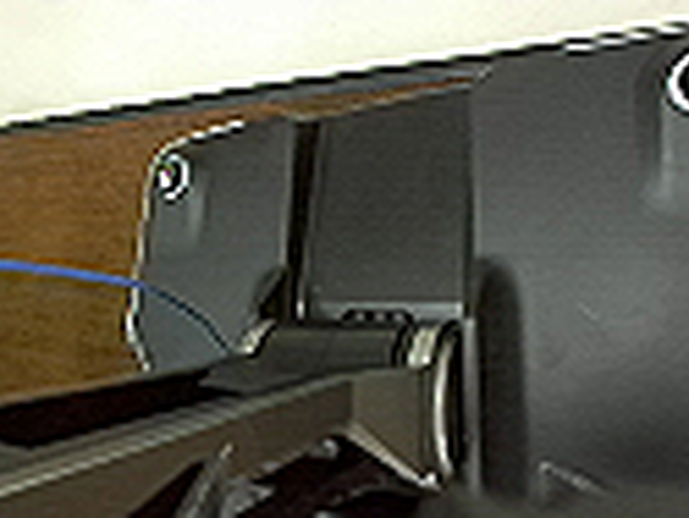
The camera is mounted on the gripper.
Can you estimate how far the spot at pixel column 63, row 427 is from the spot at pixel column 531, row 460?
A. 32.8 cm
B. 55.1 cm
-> A
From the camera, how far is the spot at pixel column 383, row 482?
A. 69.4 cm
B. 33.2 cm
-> B
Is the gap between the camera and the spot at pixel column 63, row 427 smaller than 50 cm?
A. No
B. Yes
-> B
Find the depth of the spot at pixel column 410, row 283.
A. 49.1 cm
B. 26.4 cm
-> A
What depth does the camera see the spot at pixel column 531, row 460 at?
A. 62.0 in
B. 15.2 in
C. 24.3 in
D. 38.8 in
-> B
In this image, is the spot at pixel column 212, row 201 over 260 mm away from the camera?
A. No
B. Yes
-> B
